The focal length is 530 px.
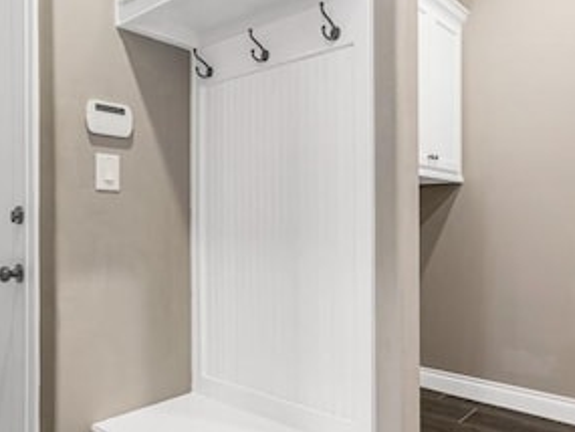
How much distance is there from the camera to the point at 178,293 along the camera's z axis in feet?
6.47

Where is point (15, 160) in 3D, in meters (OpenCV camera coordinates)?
(-0.92, -0.19, 1.90)

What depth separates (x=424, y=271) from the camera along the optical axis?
321 centimetres

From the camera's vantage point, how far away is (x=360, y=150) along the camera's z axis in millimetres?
1480

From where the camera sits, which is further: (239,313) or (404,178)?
(239,313)

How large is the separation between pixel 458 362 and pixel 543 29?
6.36 ft

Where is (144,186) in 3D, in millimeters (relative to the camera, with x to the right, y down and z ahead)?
(-479, -103, 1863)

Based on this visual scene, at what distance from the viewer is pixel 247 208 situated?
5.98ft

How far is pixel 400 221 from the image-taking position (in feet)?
4.61

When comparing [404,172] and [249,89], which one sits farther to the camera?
[249,89]

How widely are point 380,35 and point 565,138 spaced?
5.62 ft

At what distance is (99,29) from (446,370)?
2574mm

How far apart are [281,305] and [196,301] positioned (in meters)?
0.43

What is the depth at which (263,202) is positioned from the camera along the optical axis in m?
1.76

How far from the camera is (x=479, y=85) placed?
2961 millimetres

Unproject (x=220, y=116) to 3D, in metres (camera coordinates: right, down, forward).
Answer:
(-0.23, -0.36, 1.90)

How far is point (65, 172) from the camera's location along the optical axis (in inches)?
65.9

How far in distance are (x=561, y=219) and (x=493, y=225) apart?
373 millimetres

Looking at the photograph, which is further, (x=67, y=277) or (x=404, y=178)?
(x=67, y=277)

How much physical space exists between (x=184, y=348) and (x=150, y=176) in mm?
639

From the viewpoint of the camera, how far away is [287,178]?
1.68 m
